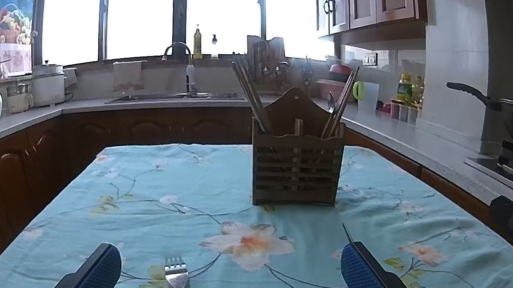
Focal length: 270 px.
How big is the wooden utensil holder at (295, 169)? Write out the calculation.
True span: about 19.4 cm
Edge pixels: (297, 203), (299, 88)
Apparent span = sqrt((299 - 297)^2 + (203 - 88)^2) = 115 px
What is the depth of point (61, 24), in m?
1.76
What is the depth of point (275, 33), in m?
1.96
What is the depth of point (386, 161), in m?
0.65
